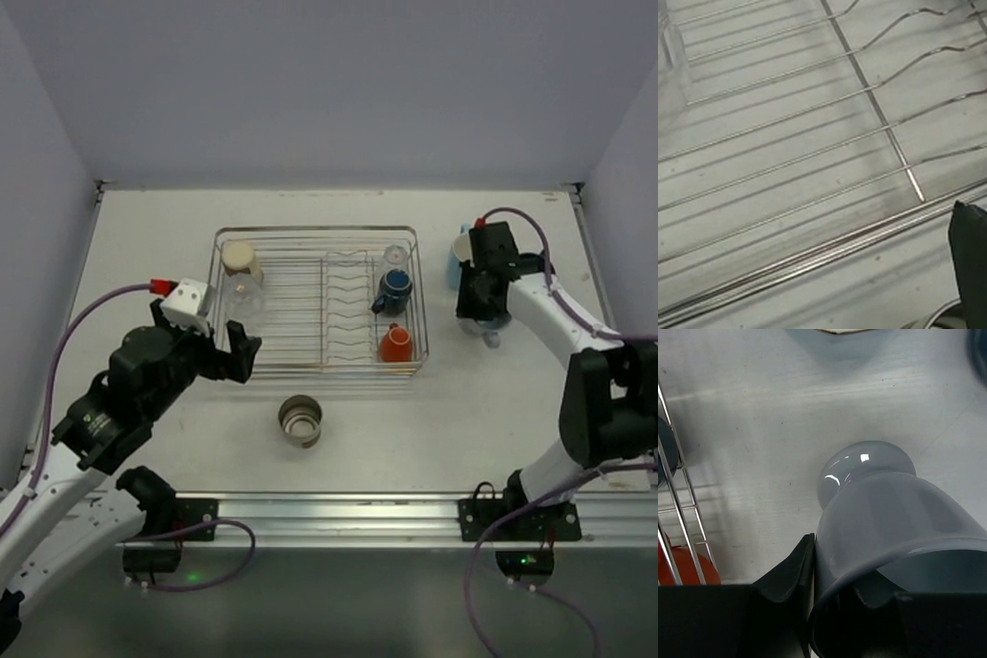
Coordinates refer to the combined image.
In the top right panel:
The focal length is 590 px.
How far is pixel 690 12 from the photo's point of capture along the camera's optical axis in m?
0.42

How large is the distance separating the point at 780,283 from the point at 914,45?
0.20 metres

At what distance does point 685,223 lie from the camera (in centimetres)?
36.7

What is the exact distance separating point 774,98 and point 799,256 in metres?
0.12

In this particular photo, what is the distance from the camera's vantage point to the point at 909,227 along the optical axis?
390mm

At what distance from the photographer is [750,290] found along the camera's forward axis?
355mm

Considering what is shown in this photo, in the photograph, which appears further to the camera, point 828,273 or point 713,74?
point 713,74

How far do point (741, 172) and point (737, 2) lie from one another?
0.13 meters

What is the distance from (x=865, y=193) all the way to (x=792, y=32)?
132mm

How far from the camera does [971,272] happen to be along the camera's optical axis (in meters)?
0.14

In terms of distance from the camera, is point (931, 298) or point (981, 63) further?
point (981, 63)

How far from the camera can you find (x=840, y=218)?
38.6 centimetres

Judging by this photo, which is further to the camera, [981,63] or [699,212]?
[981,63]

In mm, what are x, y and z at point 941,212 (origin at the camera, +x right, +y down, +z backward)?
(78, 32, -391)

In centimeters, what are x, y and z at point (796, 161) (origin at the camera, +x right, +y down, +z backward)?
(-1.7, -0.2, -39.4)

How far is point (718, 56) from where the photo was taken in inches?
16.24

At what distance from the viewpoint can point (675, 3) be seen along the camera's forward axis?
42.1 cm

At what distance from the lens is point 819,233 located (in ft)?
1.25

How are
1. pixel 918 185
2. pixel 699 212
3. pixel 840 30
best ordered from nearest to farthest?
pixel 699 212 → pixel 918 185 → pixel 840 30

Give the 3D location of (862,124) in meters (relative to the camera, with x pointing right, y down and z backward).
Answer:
(0.028, -0.029, -0.414)

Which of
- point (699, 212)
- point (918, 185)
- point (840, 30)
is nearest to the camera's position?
point (699, 212)

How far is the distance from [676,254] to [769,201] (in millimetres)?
67

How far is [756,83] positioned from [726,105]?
0.03 metres
